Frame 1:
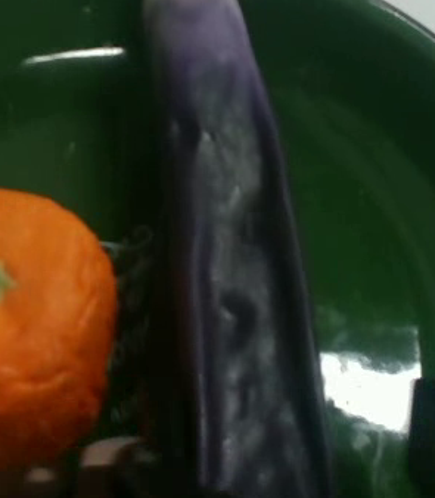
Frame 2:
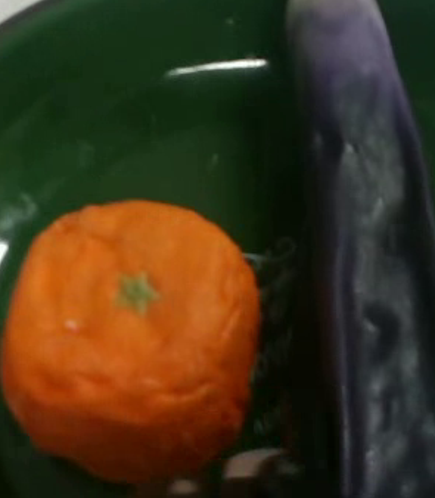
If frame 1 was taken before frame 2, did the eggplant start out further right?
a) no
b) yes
a

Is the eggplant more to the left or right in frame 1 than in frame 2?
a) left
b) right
a

